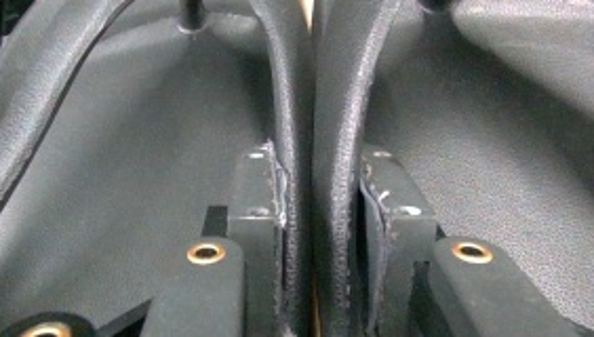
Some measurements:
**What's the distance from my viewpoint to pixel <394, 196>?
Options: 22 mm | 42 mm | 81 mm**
81 mm

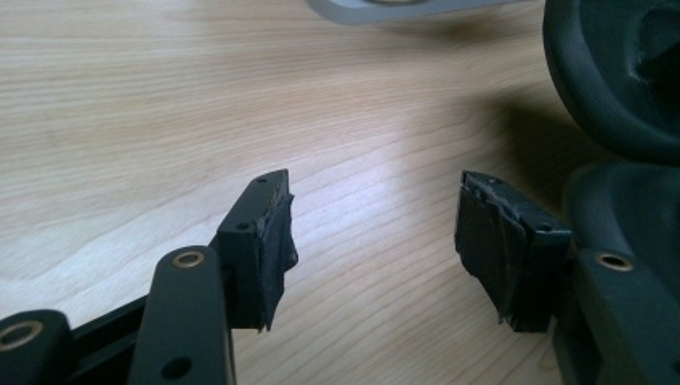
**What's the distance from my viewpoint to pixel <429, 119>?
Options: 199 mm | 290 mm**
199 mm

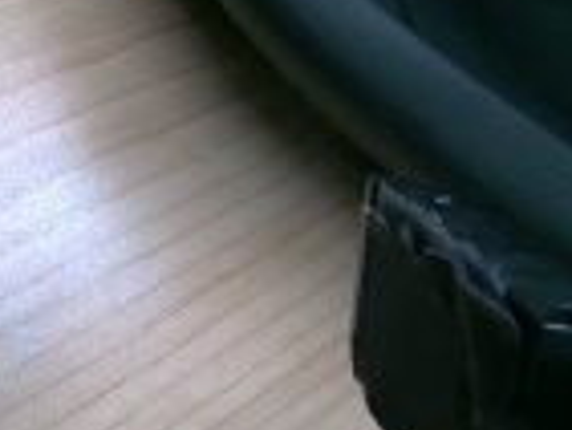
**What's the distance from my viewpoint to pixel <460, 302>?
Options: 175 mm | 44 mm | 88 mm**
88 mm

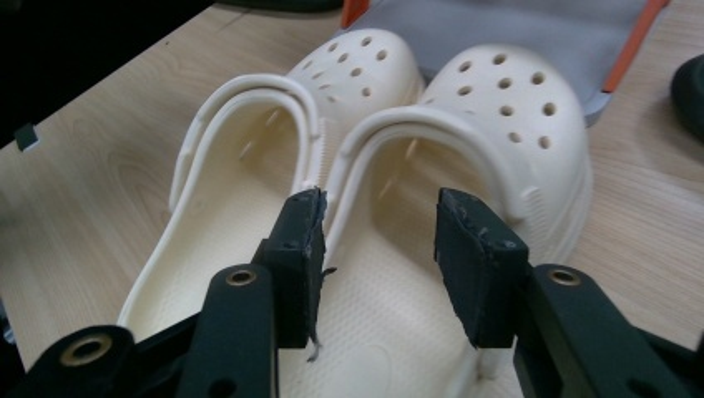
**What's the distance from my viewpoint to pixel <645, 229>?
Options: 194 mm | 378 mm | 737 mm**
194 mm

